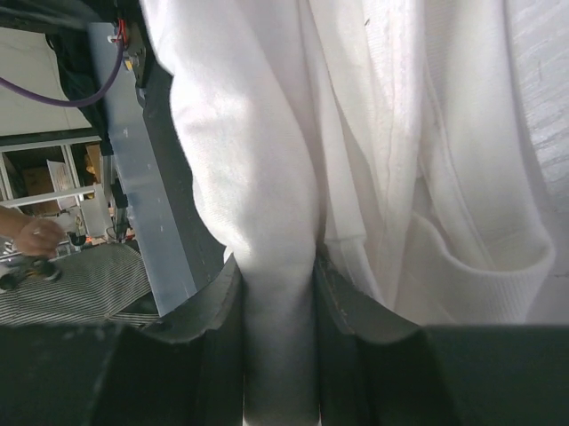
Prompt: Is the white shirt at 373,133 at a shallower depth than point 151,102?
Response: yes

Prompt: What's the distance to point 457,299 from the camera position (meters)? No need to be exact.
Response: 0.13 m

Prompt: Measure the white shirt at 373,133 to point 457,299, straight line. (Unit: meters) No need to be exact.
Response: 0.07 m

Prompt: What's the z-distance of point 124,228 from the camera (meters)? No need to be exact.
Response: 0.92 m

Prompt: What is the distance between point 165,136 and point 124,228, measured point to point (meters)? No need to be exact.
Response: 0.65 m

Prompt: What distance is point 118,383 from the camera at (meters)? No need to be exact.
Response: 0.03 m

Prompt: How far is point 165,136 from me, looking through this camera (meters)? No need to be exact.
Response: 0.36 m

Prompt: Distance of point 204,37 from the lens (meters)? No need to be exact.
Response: 0.12 m

